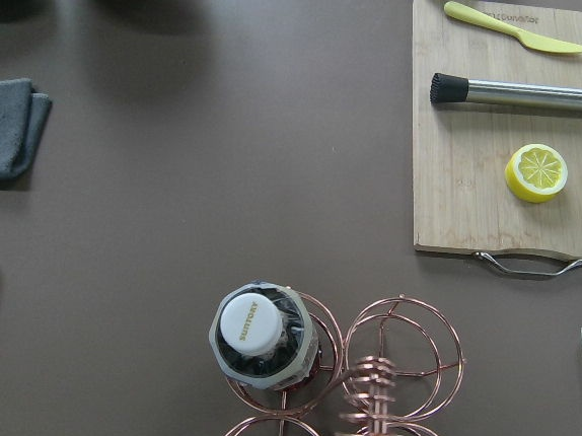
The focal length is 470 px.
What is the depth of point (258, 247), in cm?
47.6
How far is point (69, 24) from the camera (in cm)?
55.3
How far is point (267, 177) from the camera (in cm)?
50.2
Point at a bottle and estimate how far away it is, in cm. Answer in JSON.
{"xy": [262, 332], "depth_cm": 27.6}
